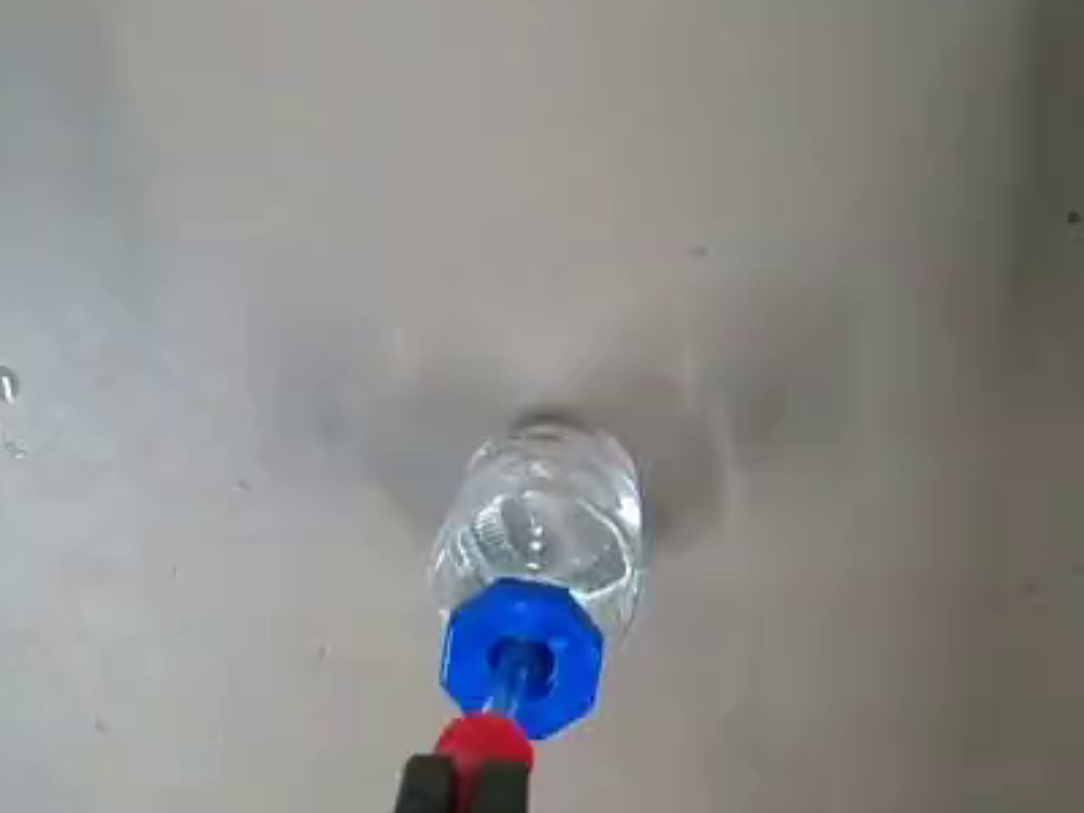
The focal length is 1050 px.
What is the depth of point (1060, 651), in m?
0.322
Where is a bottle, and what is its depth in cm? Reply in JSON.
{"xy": [540, 543], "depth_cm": 25.4}
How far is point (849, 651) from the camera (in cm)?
32.9
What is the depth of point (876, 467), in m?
0.311
